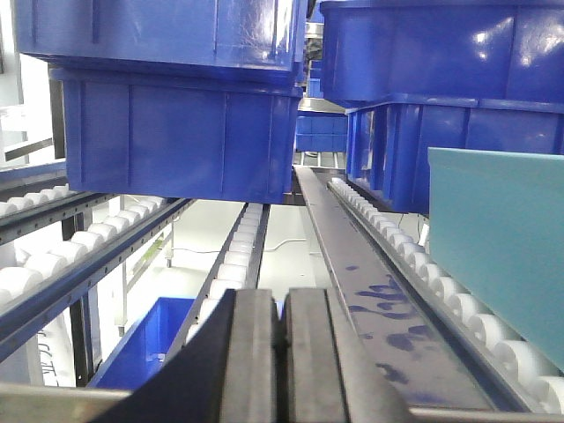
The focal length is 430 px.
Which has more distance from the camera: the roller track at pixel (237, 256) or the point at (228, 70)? point at (228, 70)
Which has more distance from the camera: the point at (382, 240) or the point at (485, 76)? point at (485, 76)
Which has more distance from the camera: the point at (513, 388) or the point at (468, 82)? point at (468, 82)
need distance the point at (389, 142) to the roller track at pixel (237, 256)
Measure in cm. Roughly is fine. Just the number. 33
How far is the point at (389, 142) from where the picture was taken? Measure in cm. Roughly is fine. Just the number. 66
